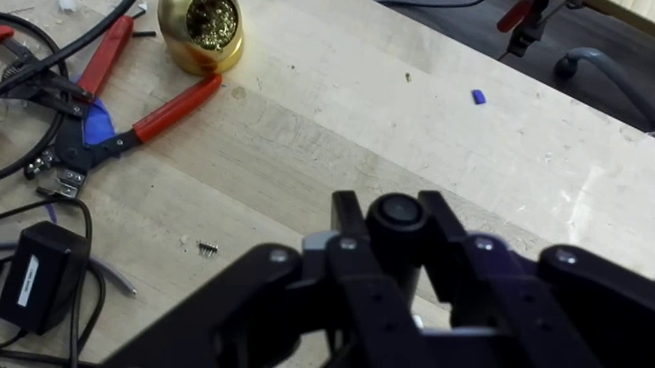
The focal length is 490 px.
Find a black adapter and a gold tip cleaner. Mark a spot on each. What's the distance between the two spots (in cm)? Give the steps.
Black adapter: pixel (43, 276), depth: about 33.4 cm
Gold tip cleaner: pixel (202, 22), depth: about 38.3 cm
Offset in the image plane: about 21.5 cm
Depth offset = 38.3 - 33.4 = 4.9 cm
Total distance = sqrt(offset in the image plane^2 + depth offset^2) = sqrt(21.5^2 + 4.9^2) = 22.1 cm
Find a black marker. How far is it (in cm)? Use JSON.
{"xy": [399, 217], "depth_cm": 14.5}
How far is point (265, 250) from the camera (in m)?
0.119
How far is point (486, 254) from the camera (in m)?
0.122
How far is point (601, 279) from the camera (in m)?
0.111
